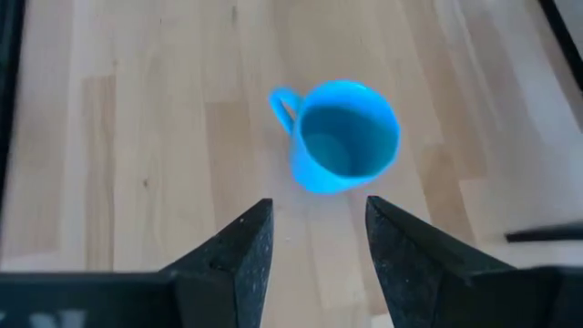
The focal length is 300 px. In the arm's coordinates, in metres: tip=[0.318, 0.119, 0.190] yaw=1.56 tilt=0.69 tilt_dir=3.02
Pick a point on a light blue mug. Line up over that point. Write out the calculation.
Light blue mug: pixel (344, 130)
Going straight down, the gripper lands at: (283, 246)
Error right in the image ≈ 0.063 m
Error up in the image ≈ 0.119 m
Image right, in the arm's axes = (cos(yaw), sin(yaw)) = (cos(1.56), sin(1.56)) = (0.011, 1.000)
Image up, in the arm's axes = (-sin(yaw), cos(yaw)) = (-1.000, 0.011)
Move = error right * image right + error up * image up = 0.063 * (0.011, 1.000) + 0.119 * (-1.000, 0.011) = (-0.118, 0.064) m
New position = tip + move = (0.318, 0.119) + (-0.118, 0.064) = (0.200, 0.183) m
Distance to move = sqrt((-0.118)^2 + 0.064^2) = 0.134 m
Lined up already (within 0.02 m)? 0.134 >= 0.02, so no
